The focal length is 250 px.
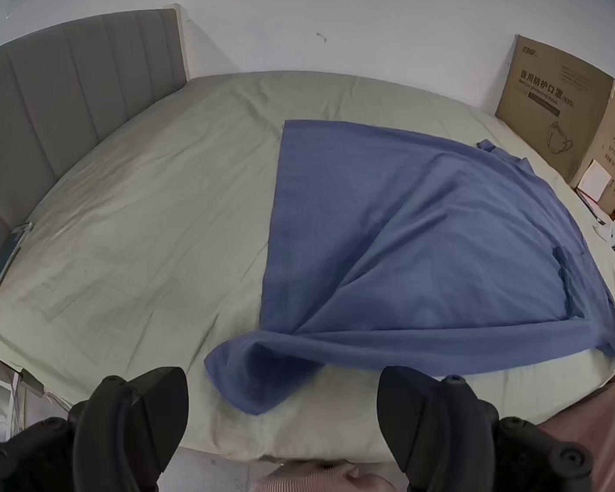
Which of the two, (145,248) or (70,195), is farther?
(70,195)

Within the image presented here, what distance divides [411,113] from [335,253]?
0.57m

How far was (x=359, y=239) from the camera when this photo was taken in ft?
0.81

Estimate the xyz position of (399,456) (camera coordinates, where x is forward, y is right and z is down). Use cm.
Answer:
(6.6, 3.7, 7.6)

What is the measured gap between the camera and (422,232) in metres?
0.26

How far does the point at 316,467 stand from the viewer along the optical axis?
0.12 m

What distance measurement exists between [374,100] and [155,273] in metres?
0.70

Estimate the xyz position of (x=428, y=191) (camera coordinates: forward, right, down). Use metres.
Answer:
(0.314, 0.167, -0.077)

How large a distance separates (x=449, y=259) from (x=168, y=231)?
298mm

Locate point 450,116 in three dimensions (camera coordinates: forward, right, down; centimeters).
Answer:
(65.3, 46.8, -42.1)

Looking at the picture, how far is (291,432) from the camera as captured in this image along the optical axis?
13.1 cm

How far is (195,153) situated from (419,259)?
1.165 ft

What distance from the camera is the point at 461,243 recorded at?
250 millimetres

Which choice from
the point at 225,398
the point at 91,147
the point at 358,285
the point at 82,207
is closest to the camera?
the point at 225,398

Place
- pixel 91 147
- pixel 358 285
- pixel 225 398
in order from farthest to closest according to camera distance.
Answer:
pixel 91 147 > pixel 358 285 > pixel 225 398

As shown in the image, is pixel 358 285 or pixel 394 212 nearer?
pixel 358 285

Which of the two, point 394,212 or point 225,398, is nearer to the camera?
point 225,398

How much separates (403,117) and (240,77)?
62.9cm

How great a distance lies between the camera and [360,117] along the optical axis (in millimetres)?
499

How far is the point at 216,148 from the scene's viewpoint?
14.44 inches

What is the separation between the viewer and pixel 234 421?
0.13 meters

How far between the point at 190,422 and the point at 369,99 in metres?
0.78

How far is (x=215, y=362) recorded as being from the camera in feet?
0.48
